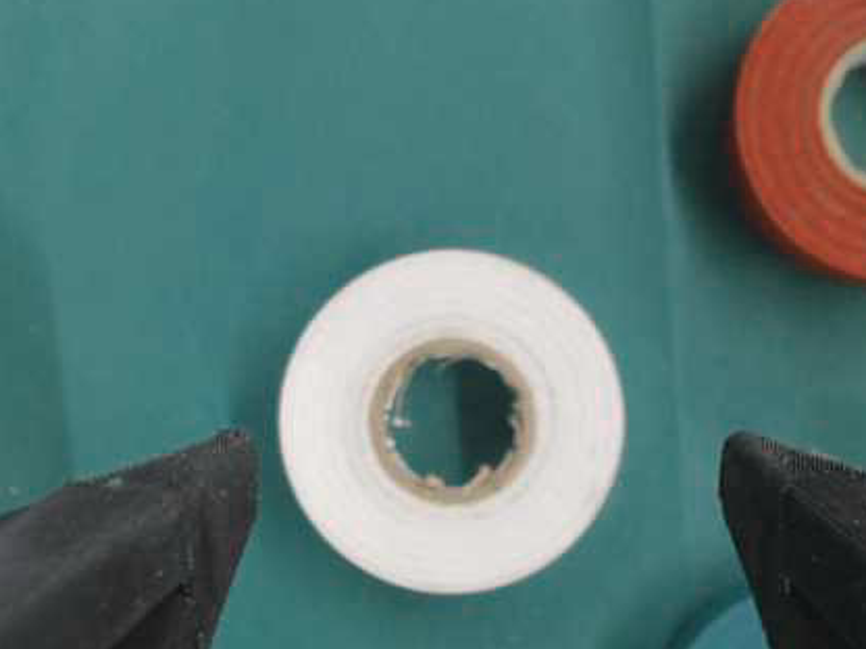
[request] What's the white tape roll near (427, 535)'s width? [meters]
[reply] It's about 0.078 meters across.
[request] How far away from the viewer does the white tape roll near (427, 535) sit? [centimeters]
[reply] It's 30.0 centimeters away.
